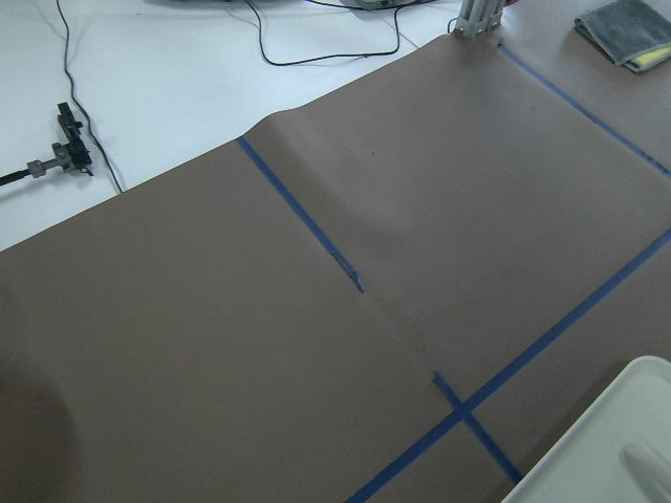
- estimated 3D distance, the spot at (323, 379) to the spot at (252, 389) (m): 0.06
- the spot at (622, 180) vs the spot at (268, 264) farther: spot at (622, 180)
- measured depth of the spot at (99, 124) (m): 0.60
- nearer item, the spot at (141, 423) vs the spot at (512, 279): spot at (141, 423)
